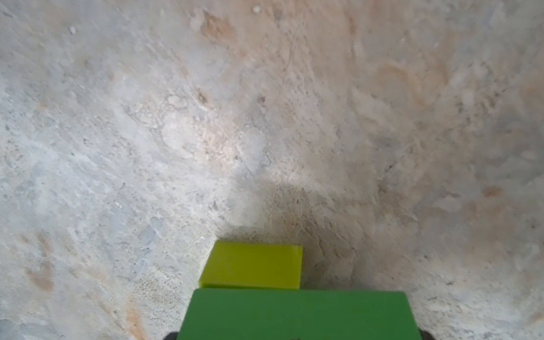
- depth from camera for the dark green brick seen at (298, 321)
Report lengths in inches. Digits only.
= 3.3
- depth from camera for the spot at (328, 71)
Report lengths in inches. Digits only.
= 3.6
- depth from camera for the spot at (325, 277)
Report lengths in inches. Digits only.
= 4.8
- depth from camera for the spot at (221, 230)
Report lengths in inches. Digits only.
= 4.7
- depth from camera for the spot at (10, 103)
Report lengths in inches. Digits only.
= 4.3
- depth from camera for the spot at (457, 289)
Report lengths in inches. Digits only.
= 4.6
